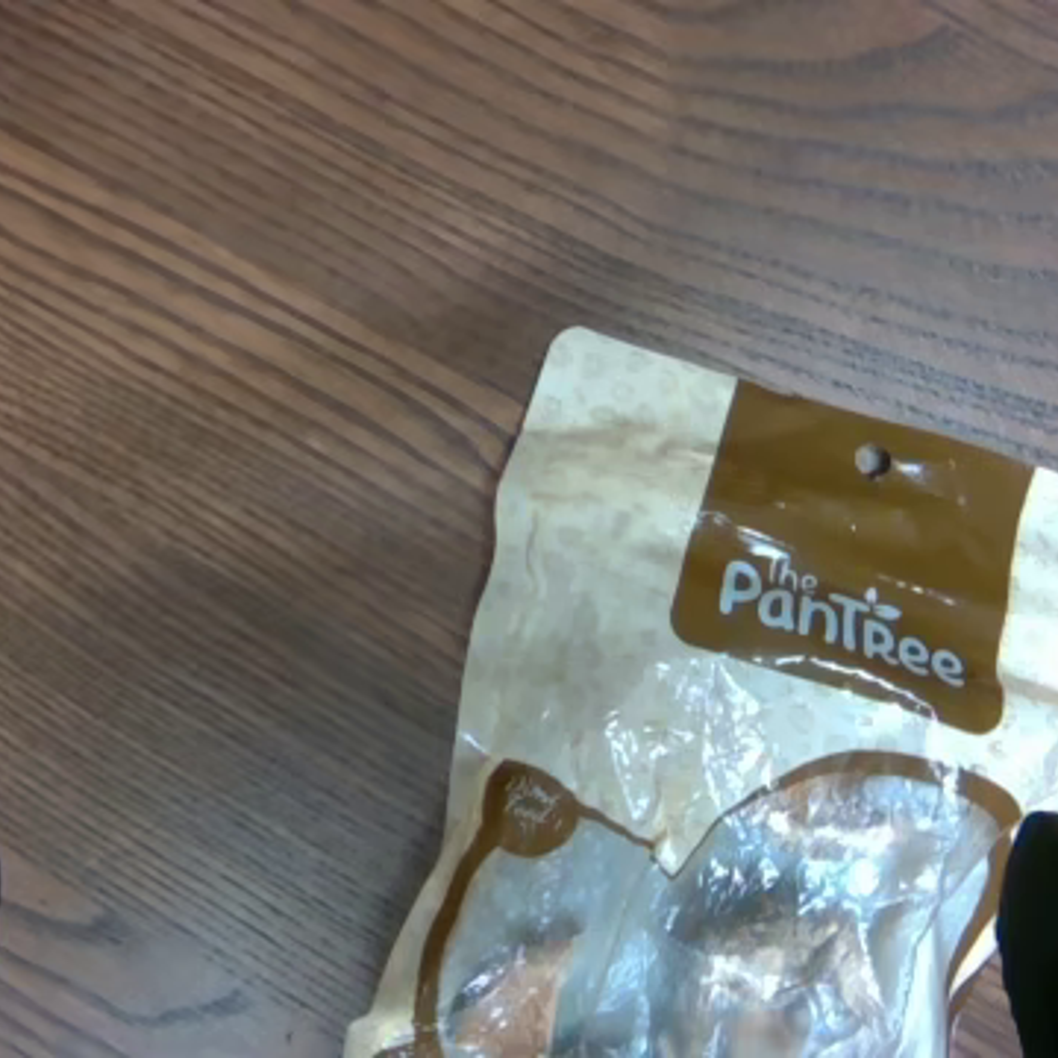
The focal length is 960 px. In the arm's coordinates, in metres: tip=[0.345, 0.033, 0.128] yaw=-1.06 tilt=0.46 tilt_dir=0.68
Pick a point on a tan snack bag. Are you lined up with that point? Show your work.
Tan snack bag: pixel (841, 633)
Spot straight below the gripper: (521, 681)
Error right in the image ≈ 0.066 m
Error up in the image ≈ 0.012 m
Image right, in the arm's axes = (cos(yaw), sin(yaw)) = (cos(-1.06), sin(-1.06)) = (0.489, -0.872)
Image up, in the arm's axes = (-sin(yaw), cos(yaw)) = (0.872, 0.489)
Move = error right × image right + error up × image up = 0.066 × (0.489, -0.872) + 0.012 × (0.872, 0.489) = (0.043, -0.052) m
New position = tip + move = (0.345, 0.033) + (0.043, -0.052) = (0.388, -0.019) m
Distance to move = √(0.043² + (-0.052)²) = 0.067 m
Lined up (within 0.02 m)? 0.067 ≥ 0.02, so no
